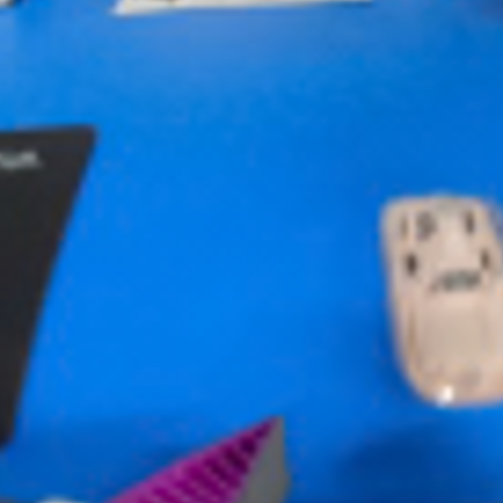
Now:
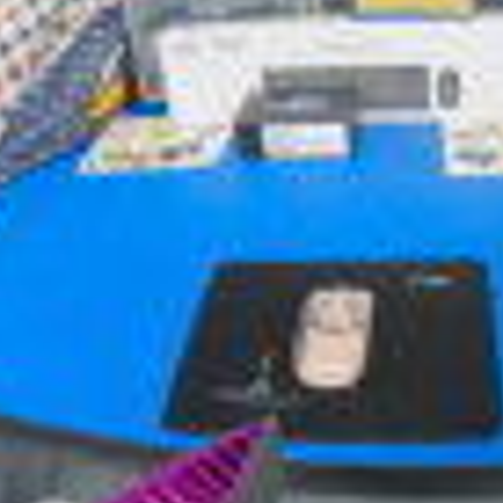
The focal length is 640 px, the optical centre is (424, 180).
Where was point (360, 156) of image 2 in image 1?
[27, 2]
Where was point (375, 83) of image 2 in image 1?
out of view
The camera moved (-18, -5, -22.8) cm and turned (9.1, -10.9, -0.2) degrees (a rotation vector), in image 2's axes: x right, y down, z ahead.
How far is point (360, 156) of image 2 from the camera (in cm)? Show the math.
In image 1: (27, 2)
Lens distortion: too large to triangulate
Depth by eye ≈ 78.3 cm
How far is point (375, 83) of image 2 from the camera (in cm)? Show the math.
In image 1: out of view, so can't triangulate
Depth by eye ≈ 82.5 cm
